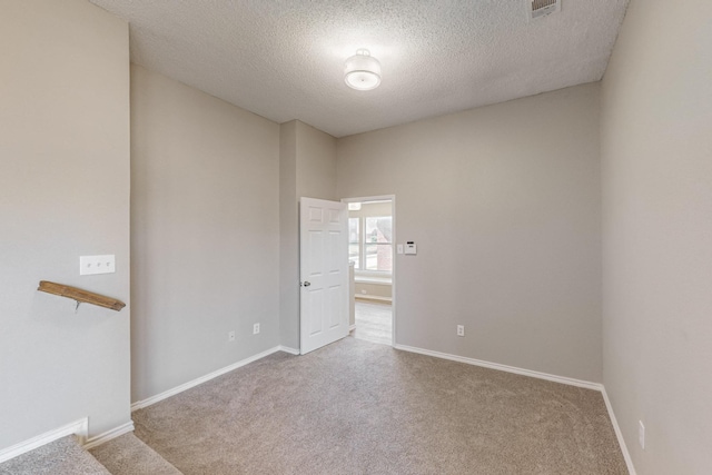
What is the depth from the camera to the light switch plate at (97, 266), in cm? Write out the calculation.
Edges: (79, 265), (115, 264)
Actual size across the line of sight: about 23.3 cm
Apparent size = sqrt((115 - 79)^2 + (265 - 264)^2) = 36 px
Focal length: about 320 px
Distance from the camera = focal length * actual size / apparent size = 320 * 23.3 / 36 = 207.1 cm
